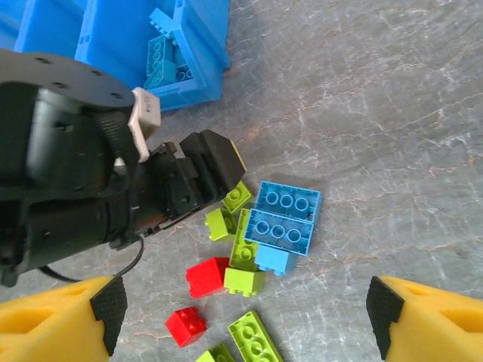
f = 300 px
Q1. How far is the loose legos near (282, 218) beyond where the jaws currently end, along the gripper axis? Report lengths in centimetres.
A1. 18.1 centimeters

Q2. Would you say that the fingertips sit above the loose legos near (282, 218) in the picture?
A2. No

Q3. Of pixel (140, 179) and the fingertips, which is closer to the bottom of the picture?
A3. The fingertips

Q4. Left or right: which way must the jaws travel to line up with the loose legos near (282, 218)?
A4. Right

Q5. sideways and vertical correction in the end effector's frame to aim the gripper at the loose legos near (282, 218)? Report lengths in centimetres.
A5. Right: 3.8 centimeters, down: 9.4 centimeters

